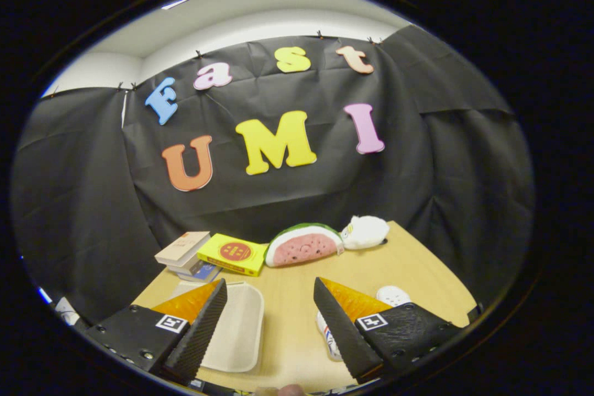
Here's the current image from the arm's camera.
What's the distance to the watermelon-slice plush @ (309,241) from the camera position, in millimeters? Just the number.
611

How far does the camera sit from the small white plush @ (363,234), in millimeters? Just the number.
580

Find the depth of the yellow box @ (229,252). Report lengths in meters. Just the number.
0.646

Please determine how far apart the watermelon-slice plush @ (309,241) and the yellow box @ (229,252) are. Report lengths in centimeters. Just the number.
31.0

